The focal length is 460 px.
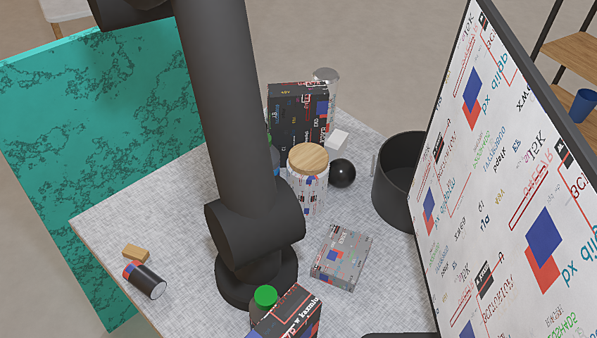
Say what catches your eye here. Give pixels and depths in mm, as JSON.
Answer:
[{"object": "battery", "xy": [144, 279], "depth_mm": 684}, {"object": "box", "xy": [296, 115], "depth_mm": 808}, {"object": "jar", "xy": [308, 176], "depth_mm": 740}, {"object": "block", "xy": [336, 144], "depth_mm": 896}]

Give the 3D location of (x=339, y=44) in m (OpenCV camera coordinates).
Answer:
(0.255, -0.773, 2.862)

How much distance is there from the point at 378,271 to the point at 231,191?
1.020 ft

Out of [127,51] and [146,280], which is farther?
[127,51]

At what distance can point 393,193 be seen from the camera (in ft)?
2.490

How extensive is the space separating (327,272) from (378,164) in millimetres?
204

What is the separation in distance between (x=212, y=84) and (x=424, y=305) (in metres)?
0.466

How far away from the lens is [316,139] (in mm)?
859

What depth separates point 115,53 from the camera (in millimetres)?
999

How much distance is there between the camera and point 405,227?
31.23 inches

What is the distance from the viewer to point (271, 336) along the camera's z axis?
0.495 meters

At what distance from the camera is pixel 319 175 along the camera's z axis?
29.28 inches

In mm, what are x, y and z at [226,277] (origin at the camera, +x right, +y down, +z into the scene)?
(-108, 161, 690)

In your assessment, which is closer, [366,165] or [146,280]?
[146,280]

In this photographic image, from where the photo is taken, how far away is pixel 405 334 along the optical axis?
0.665m

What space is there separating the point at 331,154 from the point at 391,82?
181.7 cm

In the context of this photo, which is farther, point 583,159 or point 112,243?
point 112,243

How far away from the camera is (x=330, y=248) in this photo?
739 mm
